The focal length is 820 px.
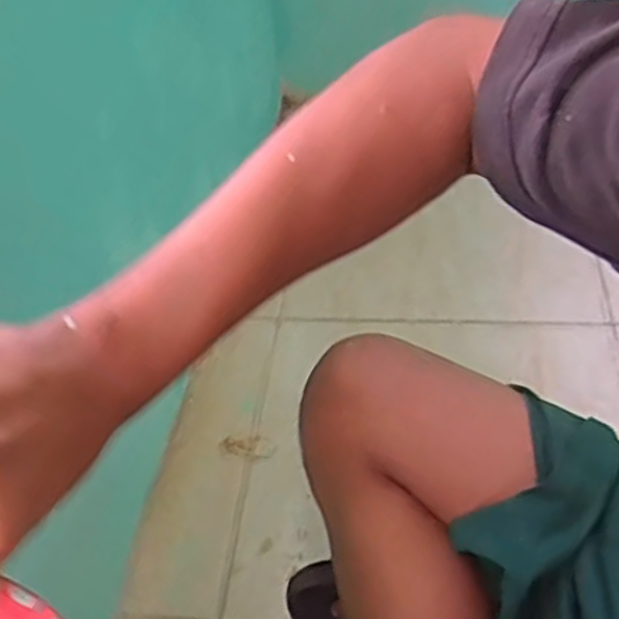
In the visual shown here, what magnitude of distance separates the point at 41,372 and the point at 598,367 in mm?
756

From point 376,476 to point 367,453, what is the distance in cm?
1.8

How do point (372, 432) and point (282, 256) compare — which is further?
point (372, 432)

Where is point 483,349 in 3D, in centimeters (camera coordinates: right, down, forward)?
(19.6, 4.5, 94.2)

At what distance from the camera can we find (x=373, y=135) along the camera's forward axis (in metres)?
0.36

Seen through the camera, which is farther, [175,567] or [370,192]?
[175,567]

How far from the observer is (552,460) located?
581mm

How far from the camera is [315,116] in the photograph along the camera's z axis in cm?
36.5

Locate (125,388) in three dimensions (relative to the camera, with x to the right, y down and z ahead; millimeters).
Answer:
(-73, 32, 322)

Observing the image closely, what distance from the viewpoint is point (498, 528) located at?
0.57 metres

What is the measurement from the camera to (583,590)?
54.6 centimetres

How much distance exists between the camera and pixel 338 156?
36.1 cm

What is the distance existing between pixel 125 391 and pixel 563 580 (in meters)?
0.36

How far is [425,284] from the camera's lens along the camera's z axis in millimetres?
1076

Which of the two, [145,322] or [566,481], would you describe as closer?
[145,322]

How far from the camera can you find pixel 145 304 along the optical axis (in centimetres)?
32.7

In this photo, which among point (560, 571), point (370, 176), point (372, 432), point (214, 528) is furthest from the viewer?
point (214, 528)

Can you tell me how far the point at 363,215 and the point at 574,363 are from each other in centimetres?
62.7

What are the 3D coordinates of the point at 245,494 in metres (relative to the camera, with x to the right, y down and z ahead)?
(-0.067, 0.191, 0.848)

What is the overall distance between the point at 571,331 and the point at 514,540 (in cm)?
44.3

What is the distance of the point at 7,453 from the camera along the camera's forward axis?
0.855ft

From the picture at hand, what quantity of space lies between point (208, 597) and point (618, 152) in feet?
1.95

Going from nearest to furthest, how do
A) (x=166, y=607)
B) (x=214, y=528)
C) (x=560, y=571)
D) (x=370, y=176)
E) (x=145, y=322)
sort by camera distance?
(x=145, y=322)
(x=370, y=176)
(x=560, y=571)
(x=166, y=607)
(x=214, y=528)
